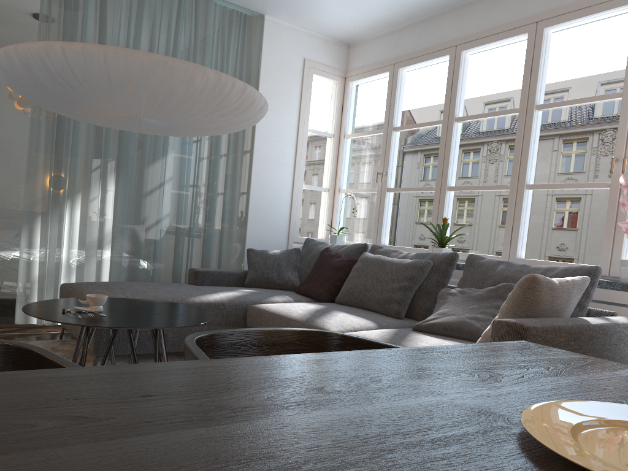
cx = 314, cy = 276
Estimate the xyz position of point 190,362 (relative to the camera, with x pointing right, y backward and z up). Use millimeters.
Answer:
(-198, -870, -138)

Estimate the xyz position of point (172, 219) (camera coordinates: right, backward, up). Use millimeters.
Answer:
(-1173, -4481, 471)

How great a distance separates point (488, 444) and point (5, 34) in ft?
13.9

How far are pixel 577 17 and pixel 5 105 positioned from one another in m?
3.82

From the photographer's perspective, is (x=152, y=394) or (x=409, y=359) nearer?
(x=152, y=394)

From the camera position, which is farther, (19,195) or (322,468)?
(19,195)

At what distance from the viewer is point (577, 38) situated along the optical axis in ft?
80.4

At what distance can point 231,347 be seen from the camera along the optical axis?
47.8 inches

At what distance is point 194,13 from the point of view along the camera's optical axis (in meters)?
4.39

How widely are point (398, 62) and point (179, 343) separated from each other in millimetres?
3071

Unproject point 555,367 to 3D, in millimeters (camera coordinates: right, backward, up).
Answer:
(493, -1108, -185)

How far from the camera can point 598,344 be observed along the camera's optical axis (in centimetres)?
226

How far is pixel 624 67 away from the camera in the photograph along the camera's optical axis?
23.5 meters

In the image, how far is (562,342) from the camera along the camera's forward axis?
210 cm

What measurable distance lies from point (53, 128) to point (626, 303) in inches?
152

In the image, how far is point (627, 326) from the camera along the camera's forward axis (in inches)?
95.0

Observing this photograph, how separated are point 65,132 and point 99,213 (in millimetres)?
627

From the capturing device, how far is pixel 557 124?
57.2 meters

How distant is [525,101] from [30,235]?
360 cm

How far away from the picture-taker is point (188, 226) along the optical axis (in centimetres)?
457

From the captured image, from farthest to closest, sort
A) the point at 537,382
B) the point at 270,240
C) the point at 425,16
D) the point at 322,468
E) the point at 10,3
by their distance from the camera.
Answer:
1. the point at 270,240
2. the point at 425,16
3. the point at 10,3
4. the point at 537,382
5. the point at 322,468

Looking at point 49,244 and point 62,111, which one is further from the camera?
point 49,244

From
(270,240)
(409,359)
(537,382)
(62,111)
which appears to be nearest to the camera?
(537,382)
